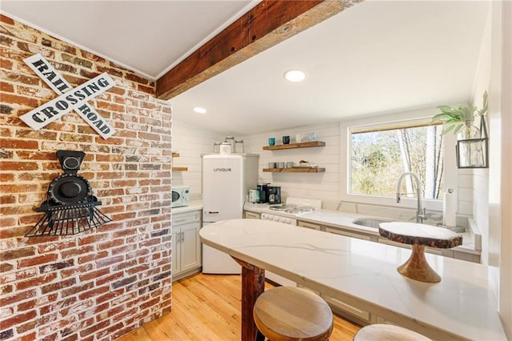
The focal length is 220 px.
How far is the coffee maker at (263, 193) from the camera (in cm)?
356.1
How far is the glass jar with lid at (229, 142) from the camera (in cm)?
393.4
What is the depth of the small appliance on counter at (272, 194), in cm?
349.8
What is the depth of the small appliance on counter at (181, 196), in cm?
305.7
